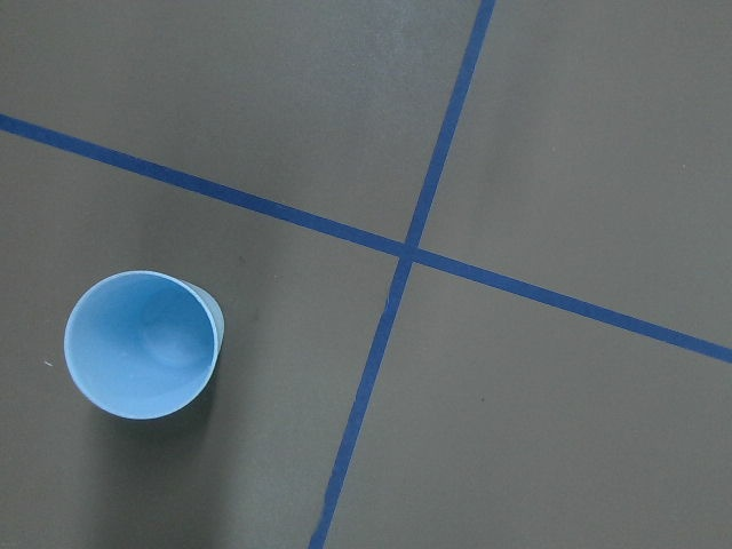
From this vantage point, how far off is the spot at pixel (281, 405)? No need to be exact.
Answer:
0.37 m
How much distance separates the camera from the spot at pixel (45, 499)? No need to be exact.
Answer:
0.35 m
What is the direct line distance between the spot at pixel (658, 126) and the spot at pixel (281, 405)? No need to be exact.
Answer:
0.34 m
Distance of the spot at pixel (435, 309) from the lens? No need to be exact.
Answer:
0.38 m
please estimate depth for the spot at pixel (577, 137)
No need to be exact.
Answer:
0.39 m
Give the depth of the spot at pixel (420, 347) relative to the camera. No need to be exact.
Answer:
0.38 m
